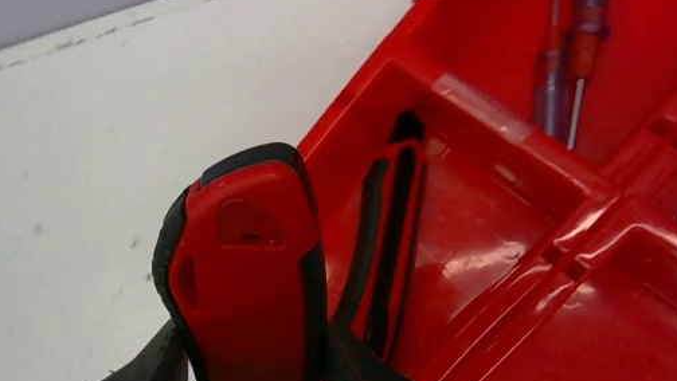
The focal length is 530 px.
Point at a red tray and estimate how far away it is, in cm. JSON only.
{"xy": [544, 297], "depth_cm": 20.8}
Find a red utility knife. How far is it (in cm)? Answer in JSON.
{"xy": [237, 260], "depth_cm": 11.1}
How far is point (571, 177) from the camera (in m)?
0.21
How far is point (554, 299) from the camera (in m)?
0.21
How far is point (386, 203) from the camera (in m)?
0.29
